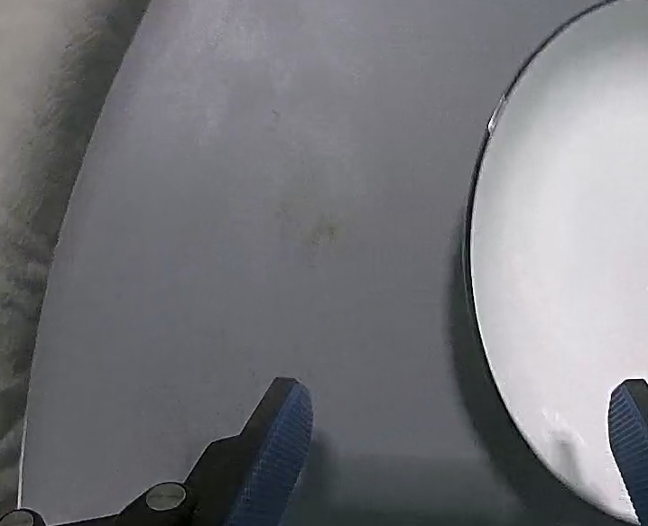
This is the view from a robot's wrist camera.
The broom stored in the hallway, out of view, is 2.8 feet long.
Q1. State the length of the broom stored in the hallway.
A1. The broom is 2.8 feet long.

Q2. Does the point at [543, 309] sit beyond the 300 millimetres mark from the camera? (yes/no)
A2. no

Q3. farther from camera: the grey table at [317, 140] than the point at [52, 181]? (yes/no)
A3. no

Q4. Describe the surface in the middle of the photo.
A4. It is a plain, smooth grey surface with a few faint marks.

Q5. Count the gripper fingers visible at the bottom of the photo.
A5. There are two gripper fingers visible.

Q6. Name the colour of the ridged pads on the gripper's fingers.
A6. The ridged pads are blue.

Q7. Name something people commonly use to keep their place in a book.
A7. A bookmark

